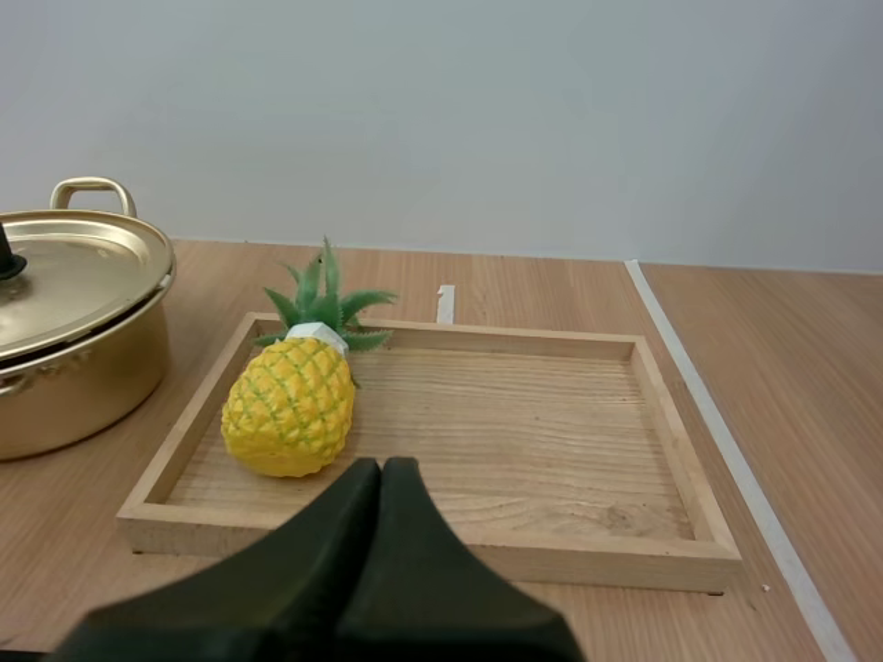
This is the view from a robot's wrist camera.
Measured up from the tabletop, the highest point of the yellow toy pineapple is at 6.8 cm.
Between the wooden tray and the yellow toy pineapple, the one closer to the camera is the yellow toy pineapple.
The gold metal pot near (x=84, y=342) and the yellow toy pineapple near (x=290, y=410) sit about 10.6 cm from each other.
